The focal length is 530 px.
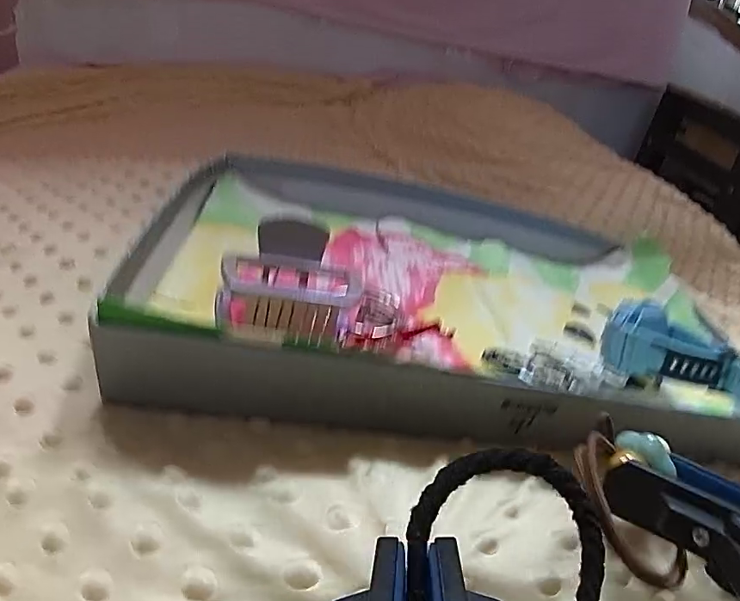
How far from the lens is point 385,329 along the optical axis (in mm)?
260

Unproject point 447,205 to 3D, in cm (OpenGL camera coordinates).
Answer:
(5.9, 7.6, -41.3)

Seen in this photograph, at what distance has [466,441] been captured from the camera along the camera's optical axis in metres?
0.19

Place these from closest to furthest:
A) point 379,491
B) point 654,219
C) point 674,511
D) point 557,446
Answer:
point 674,511, point 379,491, point 557,446, point 654,219

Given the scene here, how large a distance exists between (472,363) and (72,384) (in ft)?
0.59

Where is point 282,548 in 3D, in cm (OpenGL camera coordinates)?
(-2.7, -7.1, -14.1)

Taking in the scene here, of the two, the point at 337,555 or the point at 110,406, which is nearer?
the point at 337,555

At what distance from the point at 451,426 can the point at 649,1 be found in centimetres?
124.2

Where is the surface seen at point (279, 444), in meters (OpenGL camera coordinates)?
(-0.032, -0.049, -0.177)

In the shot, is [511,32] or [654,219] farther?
[511,32]

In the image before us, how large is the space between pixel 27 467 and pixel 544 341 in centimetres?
25.9

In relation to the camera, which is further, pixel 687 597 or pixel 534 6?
pixel 534 6

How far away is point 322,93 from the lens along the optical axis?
94.1cm

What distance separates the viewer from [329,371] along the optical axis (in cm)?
17.8

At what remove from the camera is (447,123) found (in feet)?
2.68

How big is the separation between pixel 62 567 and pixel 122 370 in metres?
0.07

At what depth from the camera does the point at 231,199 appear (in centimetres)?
36.0

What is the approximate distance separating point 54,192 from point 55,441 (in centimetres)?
24.5

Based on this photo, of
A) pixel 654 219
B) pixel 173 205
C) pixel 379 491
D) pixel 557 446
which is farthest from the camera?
pixel 654 219

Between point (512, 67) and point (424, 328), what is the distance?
997 millimetres

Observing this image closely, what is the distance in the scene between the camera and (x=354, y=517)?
154mm

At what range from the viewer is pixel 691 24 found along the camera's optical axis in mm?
1035

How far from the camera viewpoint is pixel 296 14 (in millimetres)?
947
